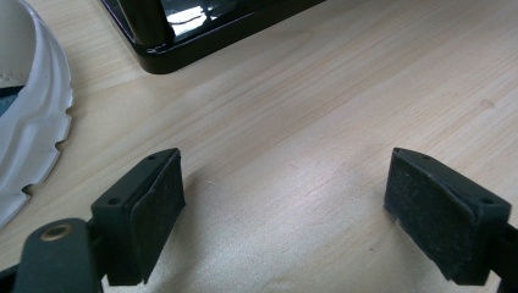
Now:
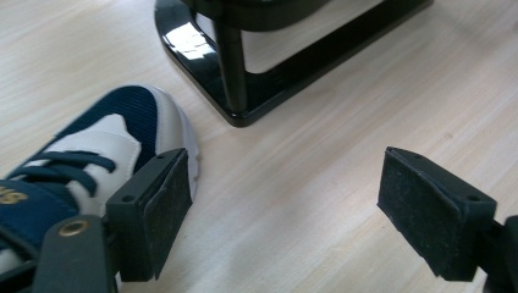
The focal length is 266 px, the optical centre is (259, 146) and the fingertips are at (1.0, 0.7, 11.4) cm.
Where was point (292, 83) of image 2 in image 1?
[246, 14]
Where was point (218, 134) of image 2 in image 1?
[120, 82]
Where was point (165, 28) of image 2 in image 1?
out of view
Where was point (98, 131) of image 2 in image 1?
out of view
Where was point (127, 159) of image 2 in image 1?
out of view
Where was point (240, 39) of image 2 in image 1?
out of view
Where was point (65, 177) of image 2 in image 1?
out of view
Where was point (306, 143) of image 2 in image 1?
[256, 102]
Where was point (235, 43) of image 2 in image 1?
out of view
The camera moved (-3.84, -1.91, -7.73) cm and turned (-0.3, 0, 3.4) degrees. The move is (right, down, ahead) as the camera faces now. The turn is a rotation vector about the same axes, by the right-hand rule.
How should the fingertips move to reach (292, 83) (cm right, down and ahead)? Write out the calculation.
In image 1: (246, 14)
Lens distortion: small
Without the rotation = (246, 14) rotated by (0.3, 0, -3.4) degrees = (238, 13)
Shift in y = 13 - 83 = -70 px
Pixels from centre = 13 - 146 = -133 px
Depth = (focal length * move down - pixels from centre * move ahead) / shift = (266 * (-1.91) - (-133) * (-7.73)) / (-70) = (-508.06 - 1028.09) / (-70) = -1536.15 / (-70) = 21.9 cm
Right of the camera = (x - centre x) * depth / focal length = (292 - 259) * 21.9 / 266 = 2.7 cm
Down from the camera = (y - centre y) * depth / focal length = (83 - 146) * 21.9 / 266 = -5.2 cm
Offset = (right, down, depth) - fingertips = (2.7, -5.2, 21.9) - (1.0, 0.7, 11.4) = (1.7, -5.9, 10.5) cm
Between the fingers? no
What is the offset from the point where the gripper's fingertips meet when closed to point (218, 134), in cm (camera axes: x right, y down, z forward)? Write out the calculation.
In image 1: (120, 82)
Lens distortion: small
Without the rotation = (120, 82) rotated by (0.3, 0, -3.4) degrees = (116, 89)
Shift in x = 116 - 218 = -102 px
Pixels from centre = 116 - 259 = -143 px
Depth = (focal length * move right - pixels from centre * move ahead) / shift = (266 * (-3.84) - (-143) * (-7.73)) / (-102) = (-1021.44 - 1105.39) / (-102) = -2126.83 / (-102) = 20.9 cm
Right of the camera = (x - centre x) * depth / focal length = (218 - 259) * 20.9 / 266 = -3.2 cm
Down from the camera = (y - centre y) * depth / focal length = (134 - 146) * 20.9 / 266 = -0.9 cm
Offset = (right, down, depth) - fingertips = (-3.2, -0.9, 20.9) - (1.0, 0.7, 11.4) = (-4.2, -1.6, 9.5) cm
Between the fingers? no
